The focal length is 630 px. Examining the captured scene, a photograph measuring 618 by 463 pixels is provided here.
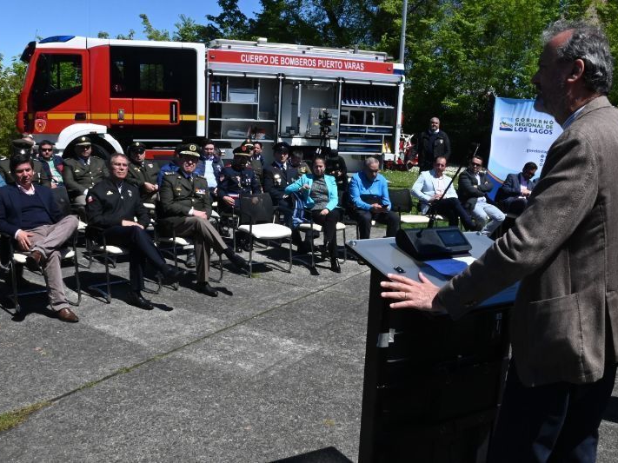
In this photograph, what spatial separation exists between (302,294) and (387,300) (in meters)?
4.61

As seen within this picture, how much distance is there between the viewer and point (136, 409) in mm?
4019

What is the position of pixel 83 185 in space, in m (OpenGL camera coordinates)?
(-3.20, 0.65, -9.06)

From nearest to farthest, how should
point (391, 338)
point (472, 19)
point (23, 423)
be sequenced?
point (391, 338) → point (23, 423) → point (472, 19)

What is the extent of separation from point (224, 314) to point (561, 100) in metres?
4.60

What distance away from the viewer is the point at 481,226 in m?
9.77

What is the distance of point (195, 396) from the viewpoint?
13.9ft

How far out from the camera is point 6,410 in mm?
3982

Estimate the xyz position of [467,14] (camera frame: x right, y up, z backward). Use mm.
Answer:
(5837, 8016, -23067)

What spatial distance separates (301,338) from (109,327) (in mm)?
1677

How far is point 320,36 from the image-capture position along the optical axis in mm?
28204

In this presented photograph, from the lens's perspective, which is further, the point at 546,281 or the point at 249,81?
the point at 249,81

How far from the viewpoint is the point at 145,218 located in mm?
7044

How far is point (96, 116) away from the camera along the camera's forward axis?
42.9 ft

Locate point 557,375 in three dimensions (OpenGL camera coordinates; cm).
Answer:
(73, -43, -183)

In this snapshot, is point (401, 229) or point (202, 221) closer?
point (401, 229)

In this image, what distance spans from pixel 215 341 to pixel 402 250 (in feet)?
10.6

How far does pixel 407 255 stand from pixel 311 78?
13.3 metres

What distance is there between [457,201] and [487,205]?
0.65 m

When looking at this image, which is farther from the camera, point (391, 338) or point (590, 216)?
point (391, 338)

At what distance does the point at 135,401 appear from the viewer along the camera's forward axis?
4.13m

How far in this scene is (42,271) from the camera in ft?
19.3

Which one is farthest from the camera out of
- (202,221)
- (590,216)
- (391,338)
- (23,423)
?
(202,221)
